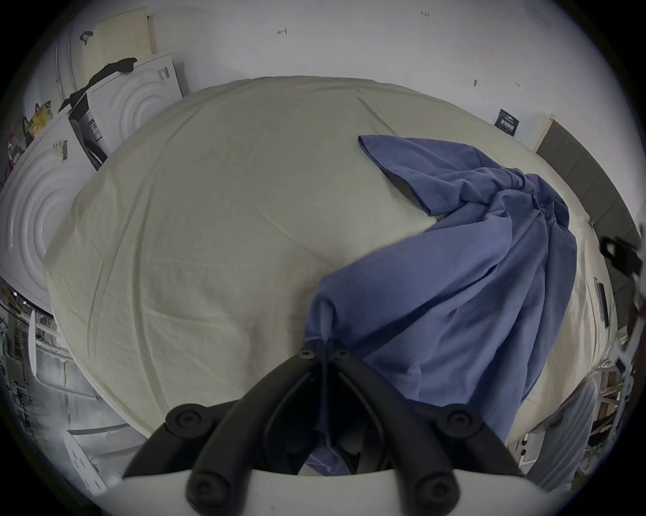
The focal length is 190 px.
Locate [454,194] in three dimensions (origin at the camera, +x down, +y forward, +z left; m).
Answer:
(-0.068, 0.165, -0.139)

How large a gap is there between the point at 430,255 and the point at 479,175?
6.47 inches

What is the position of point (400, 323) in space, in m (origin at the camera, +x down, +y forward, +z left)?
(0.044, 0.117, -0.052)

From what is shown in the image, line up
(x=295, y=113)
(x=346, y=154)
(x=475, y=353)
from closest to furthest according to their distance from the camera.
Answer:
(x=475, y=353) → (x=346, y=154) → (x=295, y=113)

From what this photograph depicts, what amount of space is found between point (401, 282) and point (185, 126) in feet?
1.755

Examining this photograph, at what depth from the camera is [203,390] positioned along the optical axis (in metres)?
0.092

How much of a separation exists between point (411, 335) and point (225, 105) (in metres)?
0.596

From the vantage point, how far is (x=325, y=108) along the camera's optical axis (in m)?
0.301

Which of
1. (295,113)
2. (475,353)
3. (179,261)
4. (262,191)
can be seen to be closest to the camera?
(475,353)

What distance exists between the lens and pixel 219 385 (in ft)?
0.315

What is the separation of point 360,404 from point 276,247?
12.2 cm

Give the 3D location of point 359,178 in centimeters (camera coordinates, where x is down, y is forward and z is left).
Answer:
(-8.6, 19.1, -3.9)

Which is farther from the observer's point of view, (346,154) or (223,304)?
(346,154)

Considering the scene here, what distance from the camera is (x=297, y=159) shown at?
20.6 centimetres

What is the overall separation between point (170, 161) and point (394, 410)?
38.8cm

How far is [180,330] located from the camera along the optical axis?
11.1 cm

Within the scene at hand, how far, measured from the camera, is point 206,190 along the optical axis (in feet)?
0.596

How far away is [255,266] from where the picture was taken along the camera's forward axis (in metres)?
0.139

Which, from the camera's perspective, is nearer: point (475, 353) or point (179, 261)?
point (475, 353)

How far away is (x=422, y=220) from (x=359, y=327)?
120 millimetres

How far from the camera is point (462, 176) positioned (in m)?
0.183

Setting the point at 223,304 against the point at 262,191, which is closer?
the point at 223,304

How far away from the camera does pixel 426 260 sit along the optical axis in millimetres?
124
